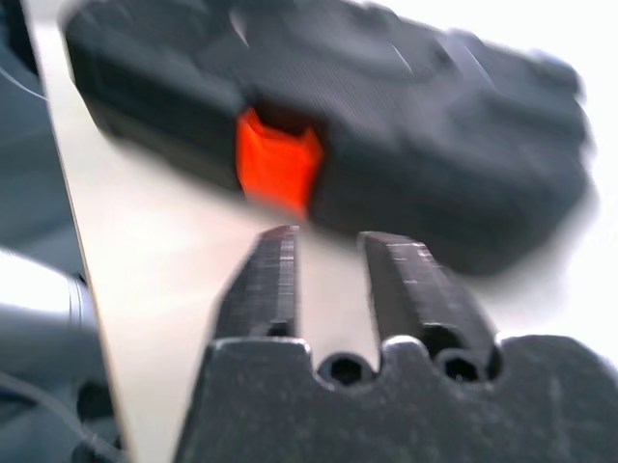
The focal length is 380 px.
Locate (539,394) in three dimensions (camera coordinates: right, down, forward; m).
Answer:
(0.030, 0.021, 0.048)

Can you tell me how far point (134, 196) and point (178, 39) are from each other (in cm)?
7.3

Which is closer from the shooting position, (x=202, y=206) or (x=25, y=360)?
(x=202, y=206)

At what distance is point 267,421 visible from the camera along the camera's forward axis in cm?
4.7

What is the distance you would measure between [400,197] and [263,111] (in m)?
0.057

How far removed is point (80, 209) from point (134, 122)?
1.82 inches

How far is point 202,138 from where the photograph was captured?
15.2 centimetres

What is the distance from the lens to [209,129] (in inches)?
5.79

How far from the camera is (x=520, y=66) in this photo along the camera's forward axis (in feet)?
0.511

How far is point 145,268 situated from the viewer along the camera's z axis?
158 mm

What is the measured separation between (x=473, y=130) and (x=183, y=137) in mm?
111

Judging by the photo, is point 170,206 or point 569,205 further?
point 170,206

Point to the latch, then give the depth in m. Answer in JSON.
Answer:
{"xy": [277, 159], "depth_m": 0.145}

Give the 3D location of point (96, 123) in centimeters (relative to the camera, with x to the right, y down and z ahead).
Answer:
(-10.5, -5.3, 18.9)

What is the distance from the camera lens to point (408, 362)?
5.5 centimetres

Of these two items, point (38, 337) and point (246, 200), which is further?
point (38, 337)

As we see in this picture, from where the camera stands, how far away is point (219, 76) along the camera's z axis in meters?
0.139

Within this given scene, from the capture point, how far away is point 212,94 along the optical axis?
0.138 meters
